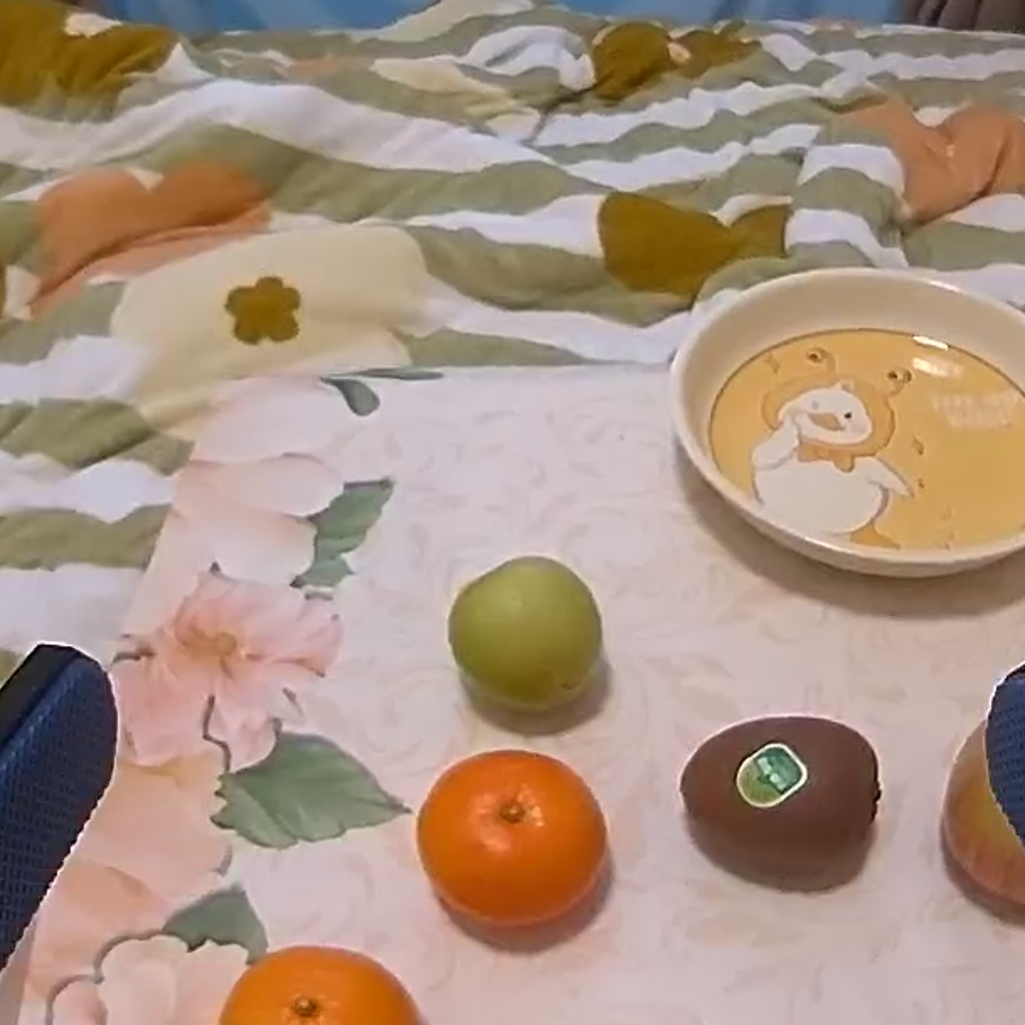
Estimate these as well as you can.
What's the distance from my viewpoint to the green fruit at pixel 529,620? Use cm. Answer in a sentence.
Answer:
The camera's distance to the green fruit at pixel 529,620 comes out to 34.9 cm.
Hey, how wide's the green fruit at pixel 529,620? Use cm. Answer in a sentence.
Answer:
The width of the green fruit at pixel 529,620 is 5.3 cm.
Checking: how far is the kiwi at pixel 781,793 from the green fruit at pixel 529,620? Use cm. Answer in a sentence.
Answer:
The estimated distance from the green fruit at pixel 529,620 to the kiwi at pixel 781,793 is 10.5 cm.
